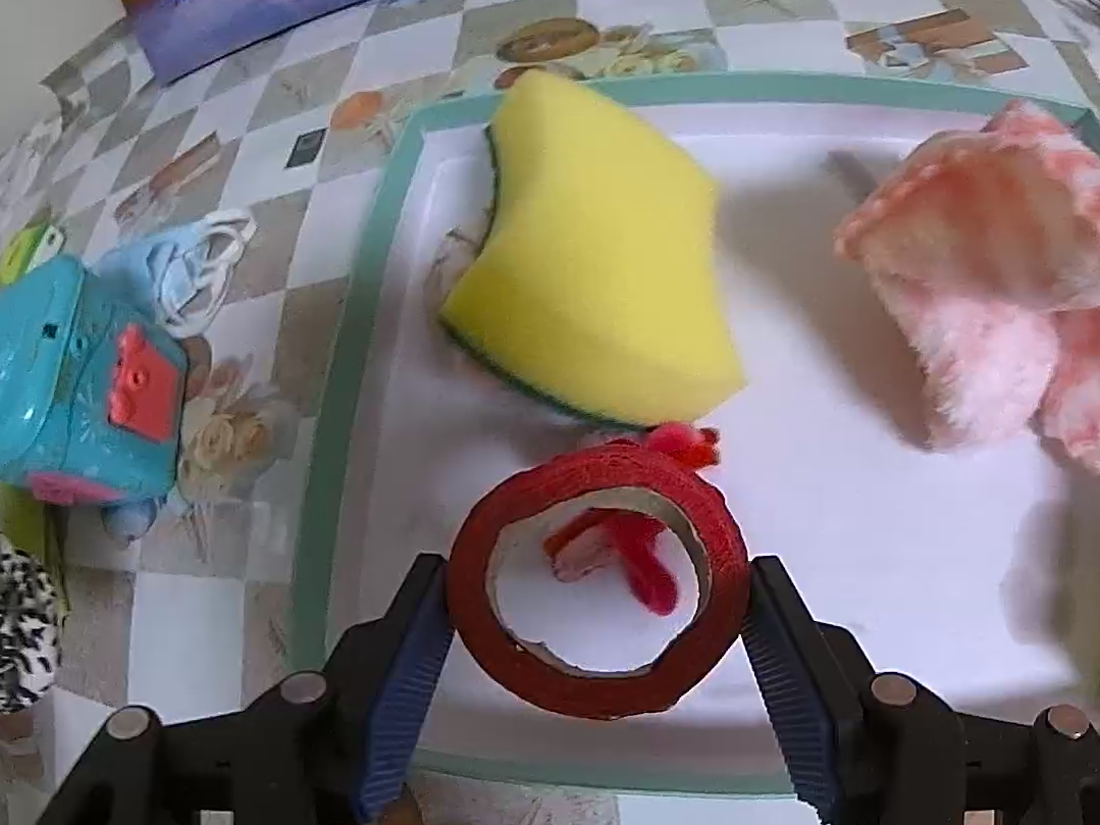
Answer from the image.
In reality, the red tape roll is six centimetres wide.
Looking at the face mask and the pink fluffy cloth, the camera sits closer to the pink fluffy cloth.
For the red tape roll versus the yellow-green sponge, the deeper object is the yellow-green sponge.
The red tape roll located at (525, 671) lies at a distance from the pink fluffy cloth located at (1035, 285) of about twelve centimetres.
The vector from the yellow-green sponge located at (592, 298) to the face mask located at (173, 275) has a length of twenty-three centimetres.
